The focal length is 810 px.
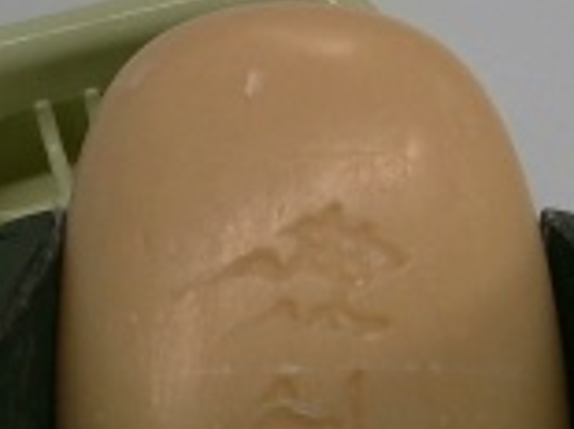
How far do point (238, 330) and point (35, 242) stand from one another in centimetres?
2.7

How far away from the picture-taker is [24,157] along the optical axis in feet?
0.462

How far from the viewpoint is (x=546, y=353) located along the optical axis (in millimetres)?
86

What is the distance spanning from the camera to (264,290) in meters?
0.077

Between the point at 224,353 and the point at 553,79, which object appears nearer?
the point at 224,353

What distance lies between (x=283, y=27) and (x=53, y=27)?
0.056 meters

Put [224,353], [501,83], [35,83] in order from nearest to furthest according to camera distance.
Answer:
[224,353] → [35,83] → [501,83]

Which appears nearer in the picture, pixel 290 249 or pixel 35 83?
pixel 290 249

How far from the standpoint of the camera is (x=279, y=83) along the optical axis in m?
0.087

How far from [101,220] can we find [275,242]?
0.019 metres

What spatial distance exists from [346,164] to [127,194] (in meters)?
0.023

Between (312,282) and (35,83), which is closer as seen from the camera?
(312,282)

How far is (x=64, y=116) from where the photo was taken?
0.457ft

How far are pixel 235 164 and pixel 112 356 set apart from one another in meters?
0.023

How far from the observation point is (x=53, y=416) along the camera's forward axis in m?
0.084

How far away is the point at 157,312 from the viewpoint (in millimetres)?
77

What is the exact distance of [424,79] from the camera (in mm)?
90

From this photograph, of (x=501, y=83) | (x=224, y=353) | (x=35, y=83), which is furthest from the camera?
(x=501, y=83)

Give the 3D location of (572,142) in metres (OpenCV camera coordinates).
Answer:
(0.059, -0.015, 0.172)

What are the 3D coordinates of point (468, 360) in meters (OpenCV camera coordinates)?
(0.017, 0.014, 0.079)

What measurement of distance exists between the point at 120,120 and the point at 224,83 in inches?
0.49

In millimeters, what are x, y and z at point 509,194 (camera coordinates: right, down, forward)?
(24, -2, 90)

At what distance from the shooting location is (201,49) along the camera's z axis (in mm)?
91
